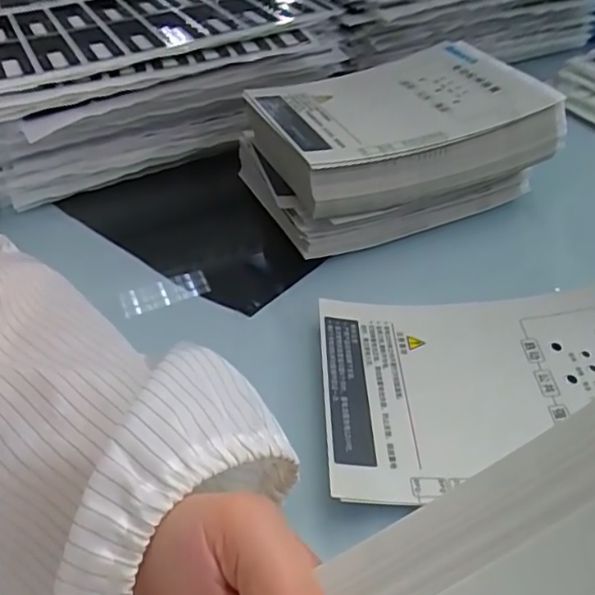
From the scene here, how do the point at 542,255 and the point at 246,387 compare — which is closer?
the point at 246,387

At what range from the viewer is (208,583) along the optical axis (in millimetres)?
168

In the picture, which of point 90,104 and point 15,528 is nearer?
point 15,528

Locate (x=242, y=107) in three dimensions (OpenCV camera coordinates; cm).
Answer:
(-4.6, -15.9, 49.0)

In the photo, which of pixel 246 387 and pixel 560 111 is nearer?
pixel 246 387

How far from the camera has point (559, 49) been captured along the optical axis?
24.56 inches

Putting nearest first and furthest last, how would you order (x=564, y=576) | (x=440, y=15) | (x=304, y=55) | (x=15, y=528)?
(x=564, y=576), (x=15, y=528), (x=304, y=55), (x=440, y=15)

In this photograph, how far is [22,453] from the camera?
226 mm

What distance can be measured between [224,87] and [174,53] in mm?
44

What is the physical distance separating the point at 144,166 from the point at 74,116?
85 mm

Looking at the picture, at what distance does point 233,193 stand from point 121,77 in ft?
0.458

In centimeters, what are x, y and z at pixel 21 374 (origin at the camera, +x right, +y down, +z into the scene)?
(-11.7, 3.3, 24.8)

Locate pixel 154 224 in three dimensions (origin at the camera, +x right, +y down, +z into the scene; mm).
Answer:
(-125, -63, 513)

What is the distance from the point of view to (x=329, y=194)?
35.3 cm

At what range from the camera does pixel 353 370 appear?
1.010ft

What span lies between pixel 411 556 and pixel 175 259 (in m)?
0.424

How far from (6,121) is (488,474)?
39.4 cm

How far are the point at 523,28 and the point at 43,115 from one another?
1.514 feet

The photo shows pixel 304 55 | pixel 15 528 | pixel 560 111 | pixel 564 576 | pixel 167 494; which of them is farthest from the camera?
pixel 304 55

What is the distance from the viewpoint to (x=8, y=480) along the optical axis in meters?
0.220

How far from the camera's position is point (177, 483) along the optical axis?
189 millimetres

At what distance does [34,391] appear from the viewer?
0.798ft

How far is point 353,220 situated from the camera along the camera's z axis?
0.381 m
